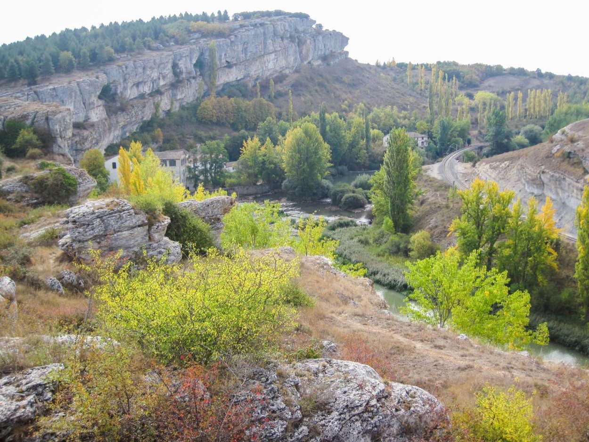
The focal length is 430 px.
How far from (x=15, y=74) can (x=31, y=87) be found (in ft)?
16.1

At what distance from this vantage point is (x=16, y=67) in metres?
65.5

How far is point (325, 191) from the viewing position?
224ft

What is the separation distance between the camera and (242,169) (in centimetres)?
7144

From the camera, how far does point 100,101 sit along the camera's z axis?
246ft

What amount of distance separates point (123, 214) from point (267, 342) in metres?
9.62

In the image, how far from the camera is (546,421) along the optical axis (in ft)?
31.9

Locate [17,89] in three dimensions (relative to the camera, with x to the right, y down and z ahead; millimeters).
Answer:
(-40607, -19217, 62625)

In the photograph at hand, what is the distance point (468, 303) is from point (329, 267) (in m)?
7.55

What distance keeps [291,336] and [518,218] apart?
83.2ft

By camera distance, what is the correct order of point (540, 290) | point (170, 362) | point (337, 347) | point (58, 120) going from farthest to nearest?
point (58, 120)
point (540, 290)
point (337, 347)
point (170, 362)

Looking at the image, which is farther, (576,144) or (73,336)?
(576,144)

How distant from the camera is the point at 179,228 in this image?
67.1 ft

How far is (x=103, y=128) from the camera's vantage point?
72000 mm

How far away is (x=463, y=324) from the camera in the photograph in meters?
21.8

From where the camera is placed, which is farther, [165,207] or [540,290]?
[540,290]

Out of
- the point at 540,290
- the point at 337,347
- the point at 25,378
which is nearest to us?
the point at 25,378

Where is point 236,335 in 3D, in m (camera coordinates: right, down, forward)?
(-1.23, 2.43, 9.07)

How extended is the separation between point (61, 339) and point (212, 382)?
3470mm

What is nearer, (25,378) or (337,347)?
(25,378)

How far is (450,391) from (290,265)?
5189mm

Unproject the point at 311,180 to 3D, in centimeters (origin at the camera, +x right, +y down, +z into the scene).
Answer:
(272, -646, 6775)

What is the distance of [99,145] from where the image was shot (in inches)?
2756
